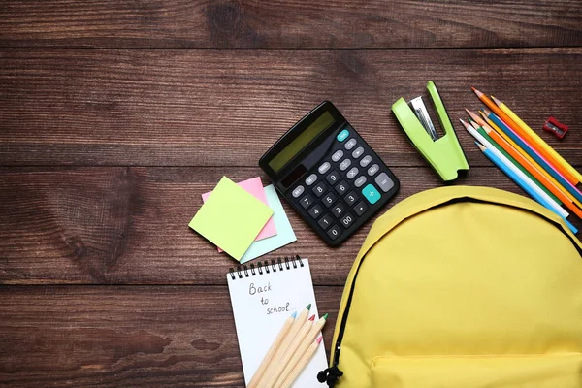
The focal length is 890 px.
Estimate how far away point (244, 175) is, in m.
1.12
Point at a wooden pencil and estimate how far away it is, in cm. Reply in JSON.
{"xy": [523, 135], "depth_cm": 110.0}
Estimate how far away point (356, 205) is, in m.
1.09
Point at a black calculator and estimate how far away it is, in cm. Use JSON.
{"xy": [329, 173], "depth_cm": 110.1}
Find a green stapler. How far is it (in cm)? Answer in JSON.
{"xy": [428, 136], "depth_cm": 108.7}
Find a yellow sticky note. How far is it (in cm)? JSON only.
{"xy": [231, 218], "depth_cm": 110.6}
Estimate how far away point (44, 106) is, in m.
1.14
